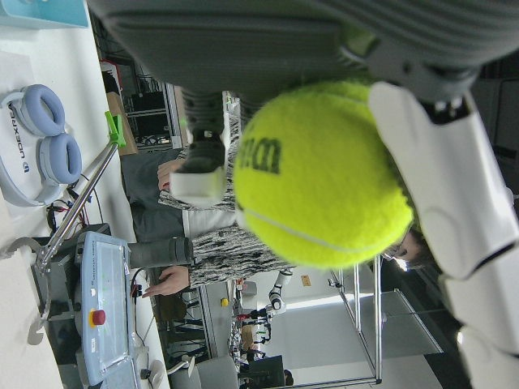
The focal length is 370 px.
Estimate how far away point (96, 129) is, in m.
1.062
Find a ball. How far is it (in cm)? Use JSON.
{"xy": [319, 196], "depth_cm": 12.3}
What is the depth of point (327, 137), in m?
0.118
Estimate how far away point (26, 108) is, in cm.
59.3
